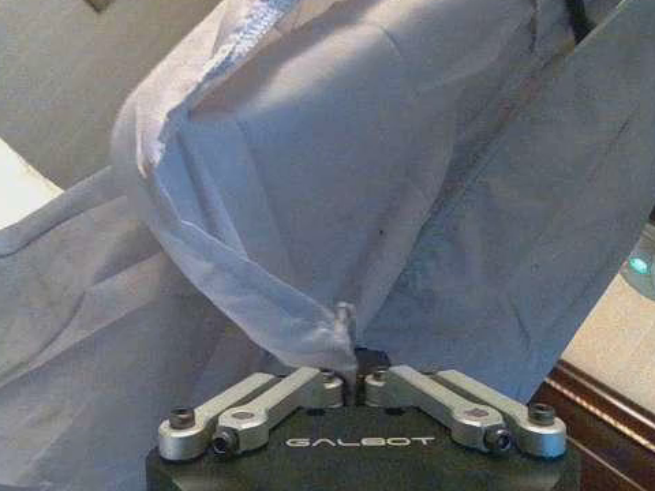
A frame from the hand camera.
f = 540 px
<question>Quick one: depth of the spot at (x=96, y=52) (metres)?</question>
<answer>3.29</answer>
<question>Quick one: depth of the spot at (x=53, y=138) (metres)?</question>
<answer>3.33</answer>
<question>Quick one: depth of the spot at (x=616, y=381) (metres)?</question>
<answer>1.71</answer>
<question>Quick one: depth of the spot at (x=119, y=41) (metres)?</question>
<answer>3.35</answer>
<question>Quick one: depth of the spot at (x=30, y=117) (metres)?</question>
<answer>3.20</answer>
<question>Quick one: depth of the spot at (x=89, y=157) (metres)?</question>
<answer>3.54</answer>
<question>distance from camera to the spot at (x=553, y=392) (metres)?</question>
<answer>1.73</answer>
